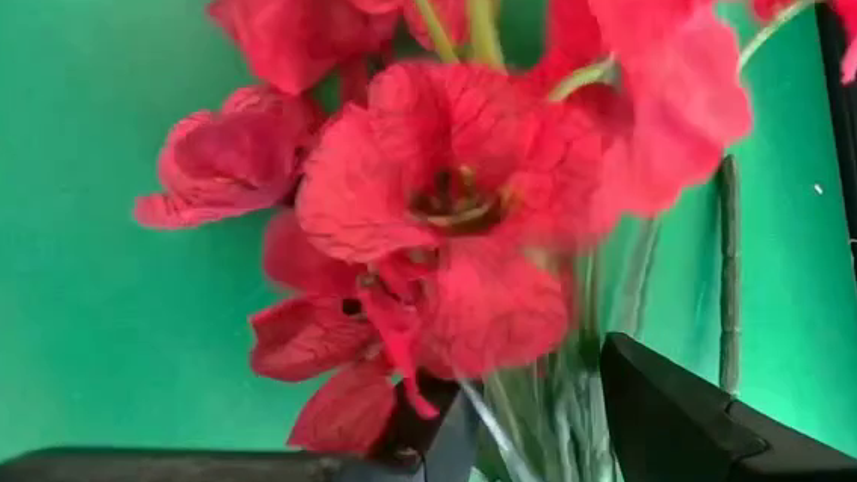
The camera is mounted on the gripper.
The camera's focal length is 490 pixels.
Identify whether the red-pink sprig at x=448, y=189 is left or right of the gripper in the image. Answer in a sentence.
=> The side of the gripper that the red-pink sprig at x=448, y=189 is on is the left.
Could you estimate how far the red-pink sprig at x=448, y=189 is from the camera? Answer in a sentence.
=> Measured from the camera, the red-pink sprig at x=448, y=189 is 0.078 m away.
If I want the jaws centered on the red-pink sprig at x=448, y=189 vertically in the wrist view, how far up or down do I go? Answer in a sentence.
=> To bring the jaws onto the red-pink sprig at x=448, y=189 vertically in the wrist view, the gripper should travel 0.040 m up.
